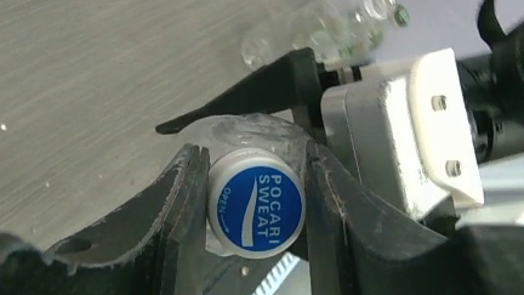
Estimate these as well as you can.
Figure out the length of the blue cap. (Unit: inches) 1
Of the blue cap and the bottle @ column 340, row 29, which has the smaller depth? blue cap
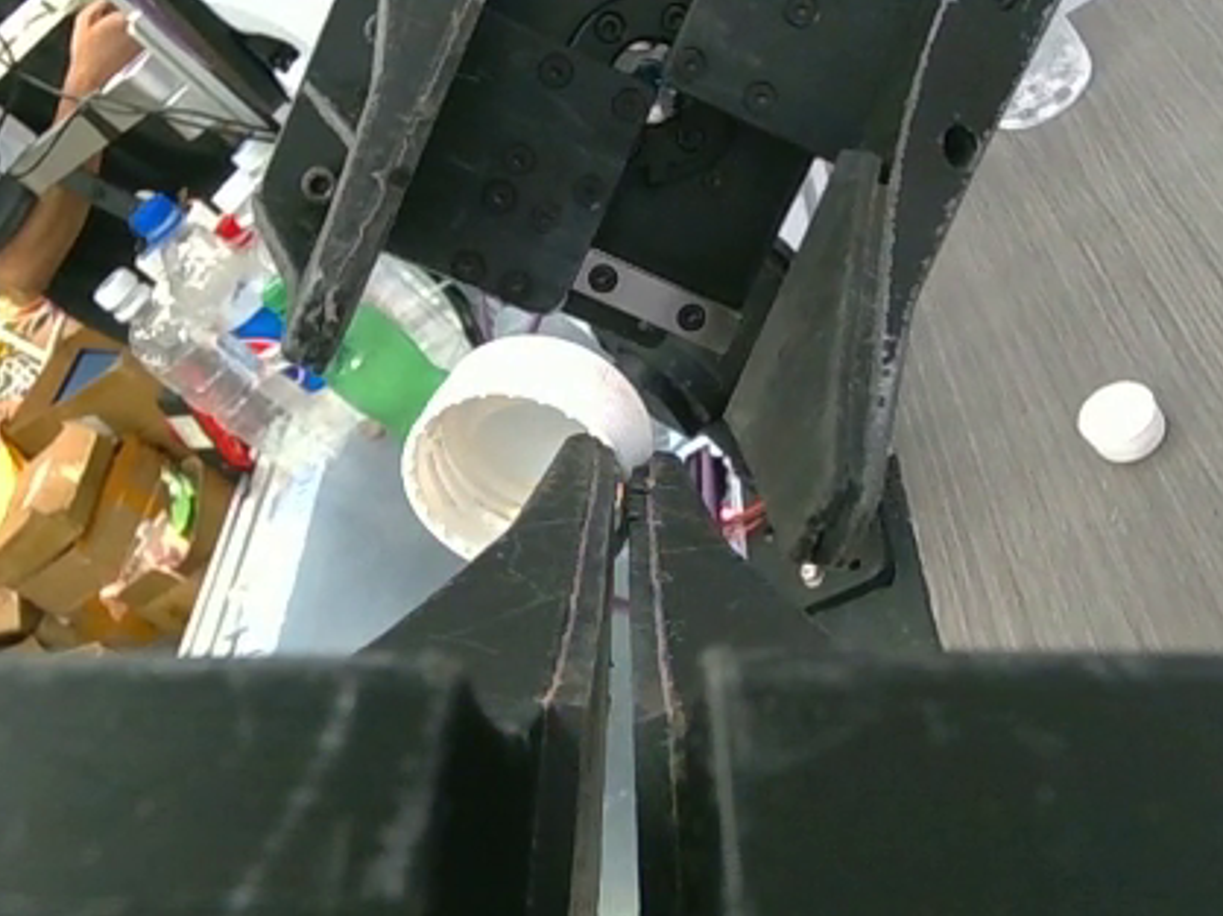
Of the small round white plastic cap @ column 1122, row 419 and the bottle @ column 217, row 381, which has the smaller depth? small round white plastic cap
